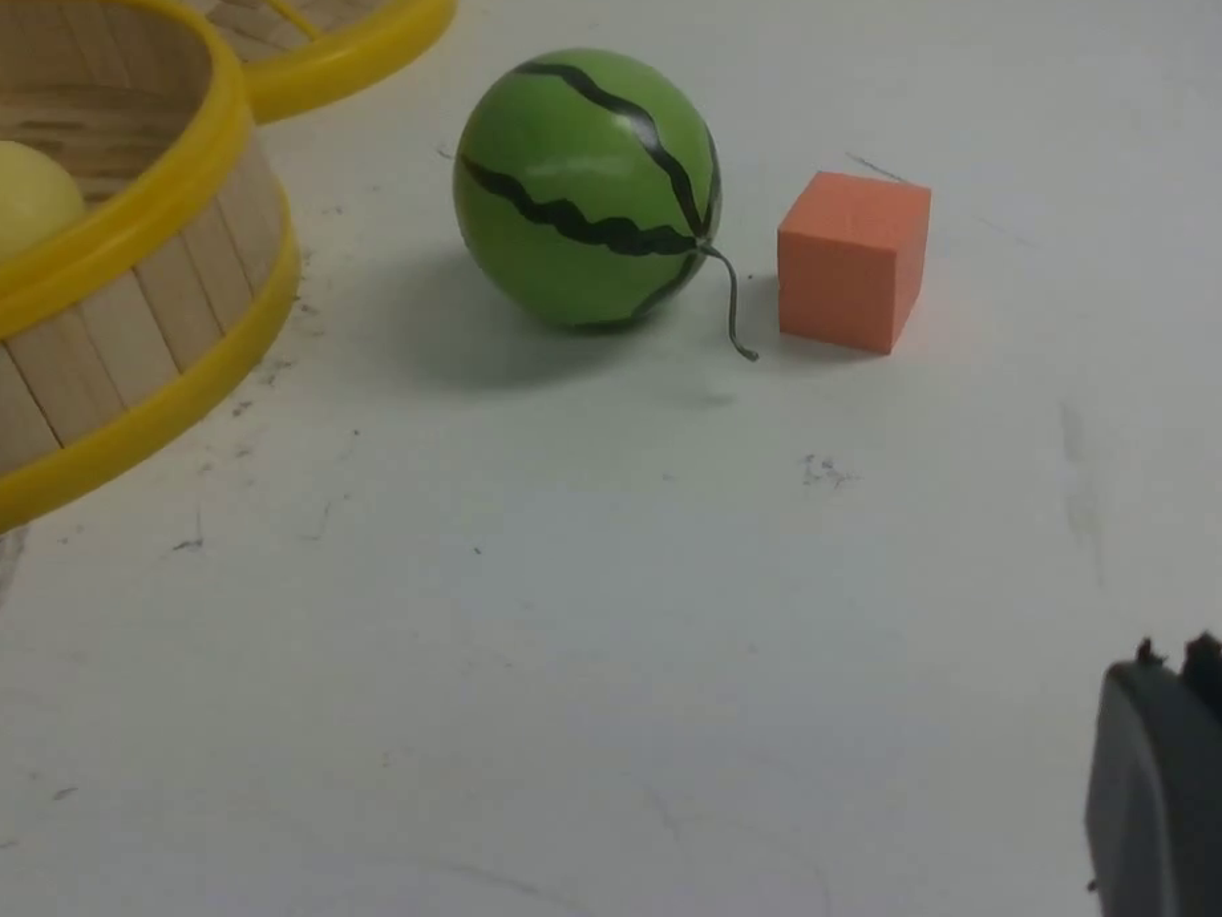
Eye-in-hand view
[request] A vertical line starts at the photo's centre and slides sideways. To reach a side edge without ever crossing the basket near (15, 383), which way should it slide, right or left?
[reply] right
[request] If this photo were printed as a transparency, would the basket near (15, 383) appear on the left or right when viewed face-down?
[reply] right
